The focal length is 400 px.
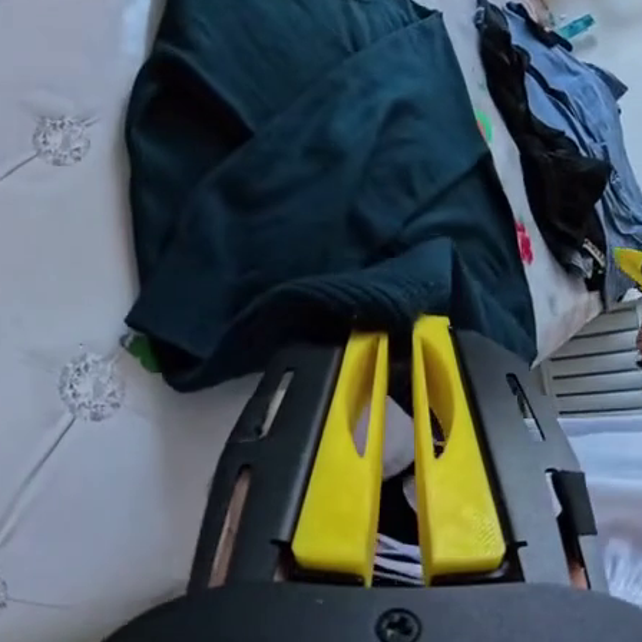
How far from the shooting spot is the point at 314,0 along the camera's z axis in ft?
1.050

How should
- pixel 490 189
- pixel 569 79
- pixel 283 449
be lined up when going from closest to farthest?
pixel 283 449 < pixel 490 189 < pixel 569 79

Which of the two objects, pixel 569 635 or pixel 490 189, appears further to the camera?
pixel 490 189

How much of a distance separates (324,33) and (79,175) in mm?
260

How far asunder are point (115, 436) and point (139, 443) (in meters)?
0.012

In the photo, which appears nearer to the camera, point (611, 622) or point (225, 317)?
point (611, 622)

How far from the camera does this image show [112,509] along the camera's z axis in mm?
168

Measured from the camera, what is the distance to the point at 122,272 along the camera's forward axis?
19.7cm

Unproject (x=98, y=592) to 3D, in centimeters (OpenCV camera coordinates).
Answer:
(-11.3, 12.6, 15.5)

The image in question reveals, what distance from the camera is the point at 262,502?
0.233 feet

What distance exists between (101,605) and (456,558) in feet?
0.628

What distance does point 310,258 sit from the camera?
26.0cm

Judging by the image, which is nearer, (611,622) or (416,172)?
(611,622)

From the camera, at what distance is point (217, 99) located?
22.6 centimetres

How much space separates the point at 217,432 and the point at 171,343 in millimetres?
54

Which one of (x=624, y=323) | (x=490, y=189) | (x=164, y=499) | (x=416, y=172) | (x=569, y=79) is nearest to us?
(x=164, y=499)

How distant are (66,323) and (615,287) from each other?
44.68 inches

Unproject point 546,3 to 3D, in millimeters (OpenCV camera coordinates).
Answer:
(1078, -1679, 1477)

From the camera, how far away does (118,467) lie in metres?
0.175

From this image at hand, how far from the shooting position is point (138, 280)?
20.1cm

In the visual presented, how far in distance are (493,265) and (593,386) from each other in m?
1.775

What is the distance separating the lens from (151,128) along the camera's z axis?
207 mm

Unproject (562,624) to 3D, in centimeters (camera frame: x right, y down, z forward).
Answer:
(3.1, 4.4, 4.0)
